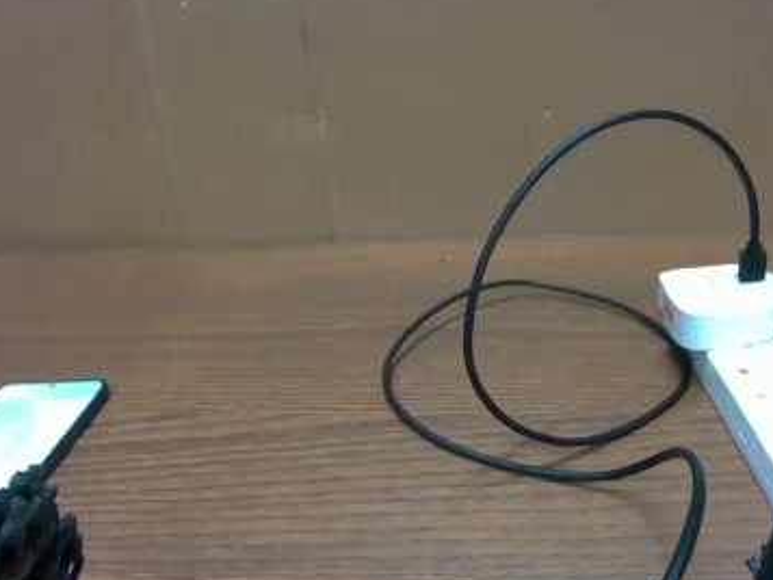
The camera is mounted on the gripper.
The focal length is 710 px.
L/R of the phone w.r.t. gripper ... left
